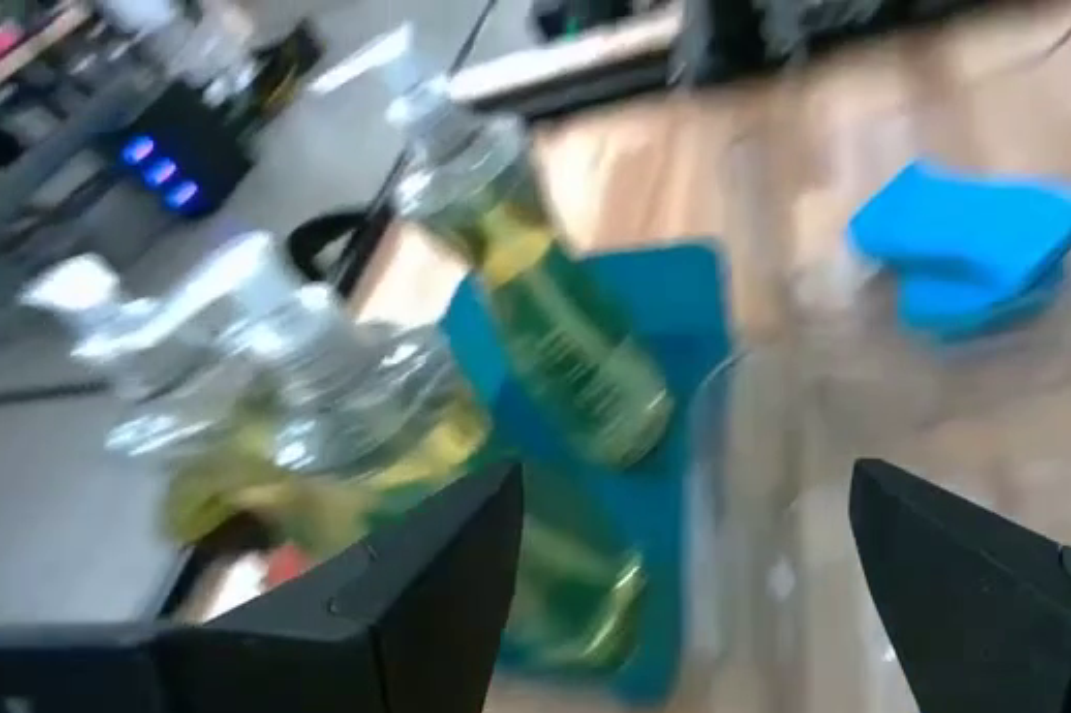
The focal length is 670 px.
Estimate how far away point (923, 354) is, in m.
0.38
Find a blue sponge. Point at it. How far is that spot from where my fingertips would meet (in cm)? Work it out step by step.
Where the fingertips would meet: pixel (699, 495), depth: about 11.0 cm
Blue sponge: pixel (952, 226), depth: about 35.9 cm
Ahead = object depth - fingertip depth = 35.9 - 11.0 = 24.9 cm
Right of the fingertips: about 15.9 cm
Down from the fingertips: about -10.1 cm
Straight-line distance = sqrt(ahead^2 + right^2 + down^2) = sqrt(24.9^2 + 15.9^2 + (-10.1)^2) = 31.2 cm
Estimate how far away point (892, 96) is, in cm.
54.2
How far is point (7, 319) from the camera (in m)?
3.02
